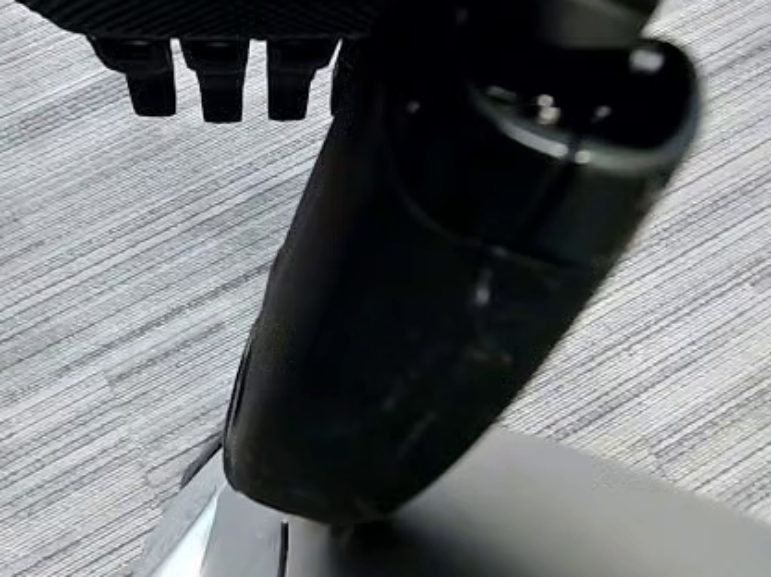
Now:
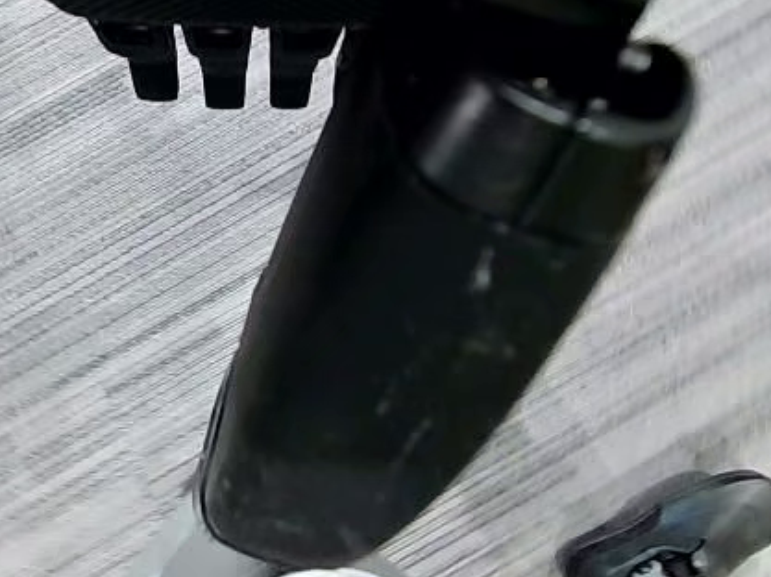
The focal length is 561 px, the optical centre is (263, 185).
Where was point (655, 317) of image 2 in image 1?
[621, 326]
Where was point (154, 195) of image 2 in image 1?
[163, 191]
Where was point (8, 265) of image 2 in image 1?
[14, 252]
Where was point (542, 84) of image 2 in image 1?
on the gripper
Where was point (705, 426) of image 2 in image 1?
[663, 428]
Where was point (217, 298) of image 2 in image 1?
[221, 294]
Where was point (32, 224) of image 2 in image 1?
[40, 213]
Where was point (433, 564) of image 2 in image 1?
hidden
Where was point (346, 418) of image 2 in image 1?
on the gripper
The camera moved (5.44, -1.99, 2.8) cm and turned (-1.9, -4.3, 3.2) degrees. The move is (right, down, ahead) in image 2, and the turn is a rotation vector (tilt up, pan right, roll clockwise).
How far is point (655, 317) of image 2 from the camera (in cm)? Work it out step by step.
Match in image 1: (621, 326)
Lens distortion: small
Corrected for the turn = (621, 326) rotated by (1.9, 4.3, -3.2) degrees = (688, 291)
Shift in x = 688 − 655 = 33 px
Pixels from centre = 688 − 263 = 425 px
Depth = (focal length × move right − pixels from centre × move ahead) / shift = (561 × 5.44 − 425 × 2.8) / 33 = (3051.84 − 1190) / 33 = 1861.84 / 33 = 56.4 cm
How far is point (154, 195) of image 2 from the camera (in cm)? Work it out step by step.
Match in image 1: (163, 191)
Lens distortion: small
Corrected for the turn = (163, 191) rotated by (1.9, 4.3, -3.2) degrees = (206, 177)
Shift in x = 206 − 154 = 52 px
Pixels from centre = 206 − 263 = -57 px
Depth = (focal length × move right − pixels from centre × move ahead) / shift = (561 × 5.44 − (-57) × 2.8) / 52 = (3051.84 − (-159.6)) / 52 = 3211.44 / 52 = 61.8 cm
